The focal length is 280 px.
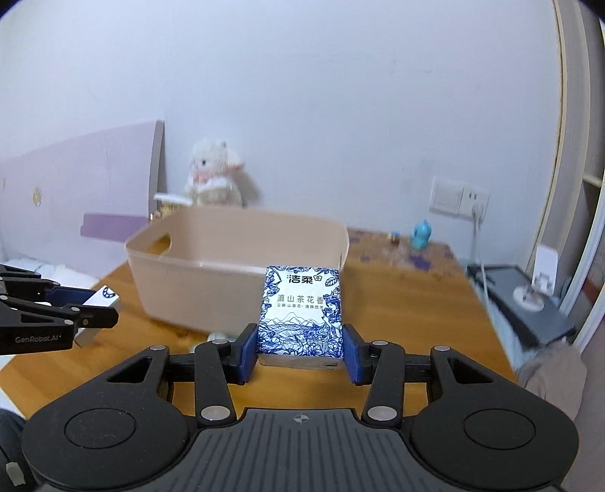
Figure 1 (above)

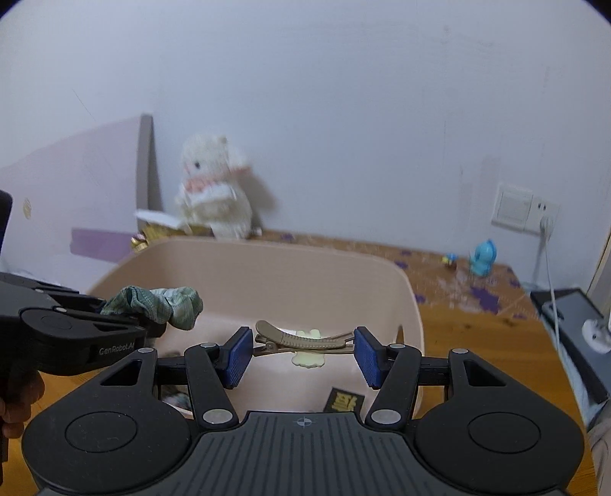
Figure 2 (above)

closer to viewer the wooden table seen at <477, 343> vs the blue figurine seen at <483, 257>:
the wooden table
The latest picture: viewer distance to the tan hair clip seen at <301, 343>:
14 cm
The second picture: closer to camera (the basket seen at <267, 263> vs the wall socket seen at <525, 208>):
the basket
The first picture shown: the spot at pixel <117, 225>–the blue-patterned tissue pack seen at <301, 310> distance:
91 cm
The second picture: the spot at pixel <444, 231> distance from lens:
56 cm
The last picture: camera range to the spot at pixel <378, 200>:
56 cm
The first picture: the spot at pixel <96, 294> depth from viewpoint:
21 cm
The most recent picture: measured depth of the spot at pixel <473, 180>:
49 cm
